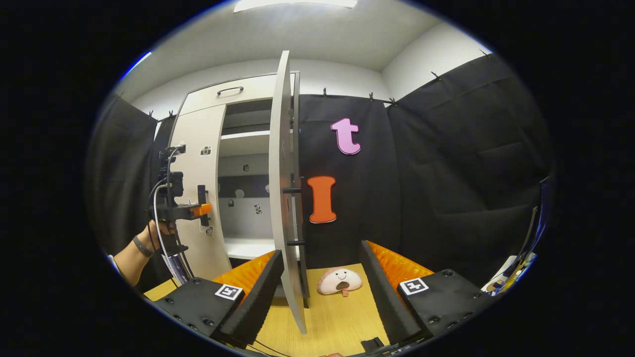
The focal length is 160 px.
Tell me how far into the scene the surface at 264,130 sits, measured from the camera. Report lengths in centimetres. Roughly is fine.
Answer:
Roughly 32 cm
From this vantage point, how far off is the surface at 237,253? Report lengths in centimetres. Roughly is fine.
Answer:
Roughly 18 cm
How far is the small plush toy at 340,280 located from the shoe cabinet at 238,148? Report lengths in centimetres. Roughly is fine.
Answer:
Roughly 32 cm
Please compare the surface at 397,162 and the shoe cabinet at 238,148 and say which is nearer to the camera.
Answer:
The shoe cabinet at 238,148
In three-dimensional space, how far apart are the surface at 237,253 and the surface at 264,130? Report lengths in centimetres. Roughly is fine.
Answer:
Roughly 28 cm
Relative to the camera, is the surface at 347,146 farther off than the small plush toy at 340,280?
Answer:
Yes
